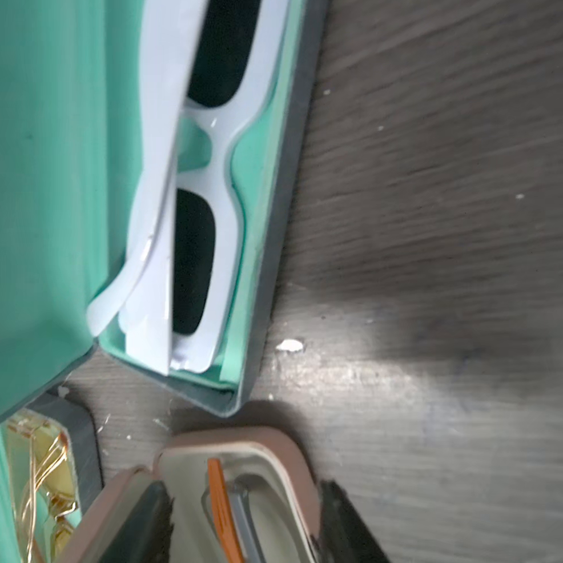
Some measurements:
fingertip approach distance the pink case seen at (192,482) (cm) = 4.5
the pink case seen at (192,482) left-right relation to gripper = left
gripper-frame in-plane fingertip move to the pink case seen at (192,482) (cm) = 2.8 to the left, 5.4 down
